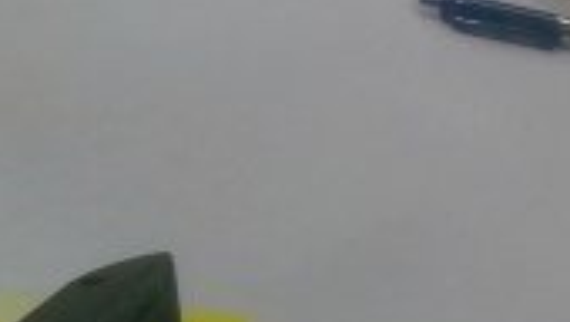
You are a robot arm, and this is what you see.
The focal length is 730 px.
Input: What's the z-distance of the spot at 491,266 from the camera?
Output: 7.4 in
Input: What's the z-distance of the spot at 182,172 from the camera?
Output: 8.6 in
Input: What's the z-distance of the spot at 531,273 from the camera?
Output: 7.3 in
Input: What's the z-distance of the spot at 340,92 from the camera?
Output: 9.8 in
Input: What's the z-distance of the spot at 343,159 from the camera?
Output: 8.8 in
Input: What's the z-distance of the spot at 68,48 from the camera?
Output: 10.5 in
